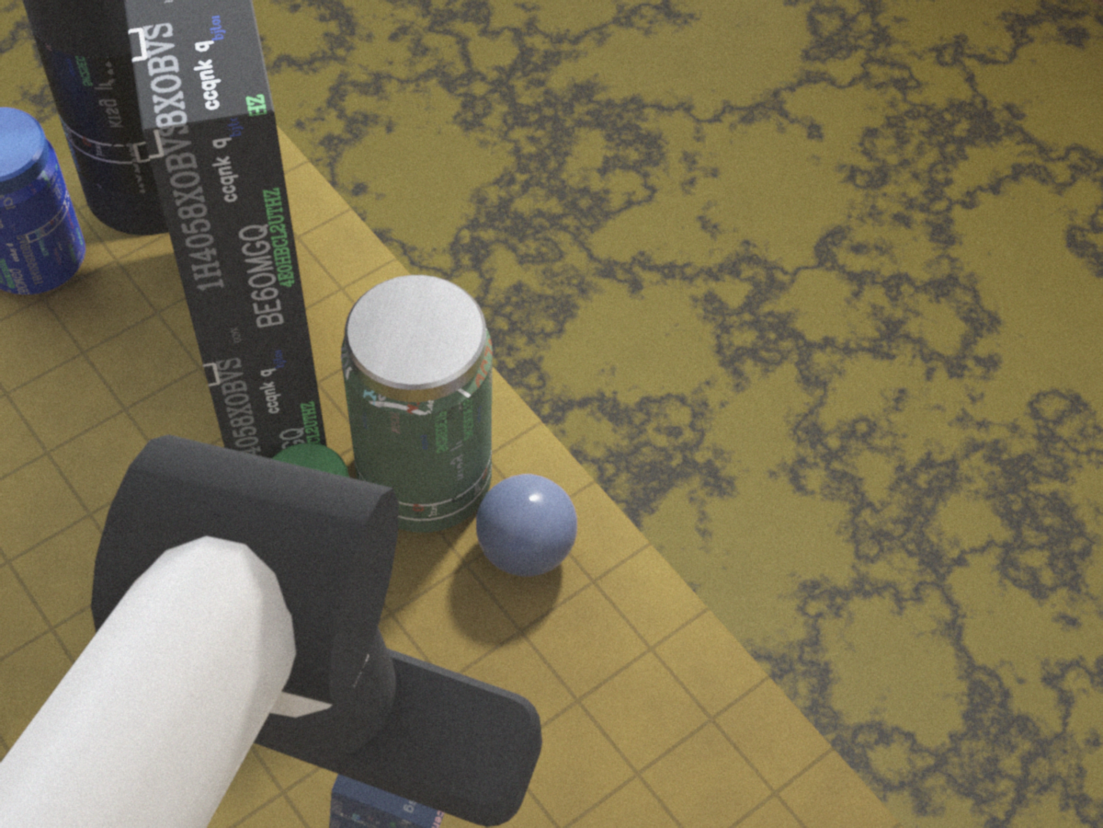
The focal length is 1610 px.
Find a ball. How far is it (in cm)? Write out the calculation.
Pixel: (526, 525)
Opposite edges: (476, 525), (576, 525)
Apparent size = 576 - 476 = 100 px
Real size ≈ 5.4 cm
Depth = focal length × real size / apparent size = 1610 × 5.4 / 100 = 86.9 cm
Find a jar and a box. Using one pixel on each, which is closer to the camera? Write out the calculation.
Jar: at (420, 397), depth ≈ 80.2 cm
Box: at (228, 214), depth ≈ 72.3 cm
Compare the depths: 72.3 < 80.2
Closer to the camera: box
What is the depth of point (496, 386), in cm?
97.4
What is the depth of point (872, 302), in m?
1.913
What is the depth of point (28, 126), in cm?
93.2
